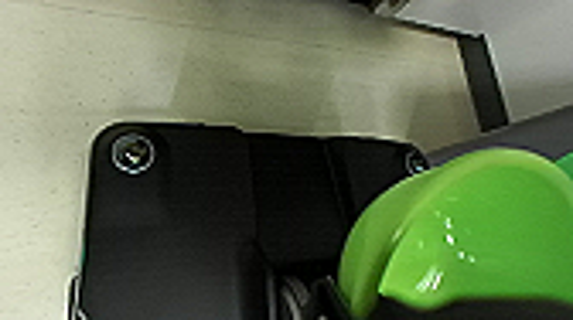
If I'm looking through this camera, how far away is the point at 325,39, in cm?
approximately 104.5 cm
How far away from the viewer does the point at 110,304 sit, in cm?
approximately 38.0 cm
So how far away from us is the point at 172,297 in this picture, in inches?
approximately 15.9 in
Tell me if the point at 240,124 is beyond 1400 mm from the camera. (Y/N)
N
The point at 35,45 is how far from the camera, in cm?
approximately 68.5 cm
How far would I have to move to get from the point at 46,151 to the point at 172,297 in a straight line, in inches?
approximately 18.6 in
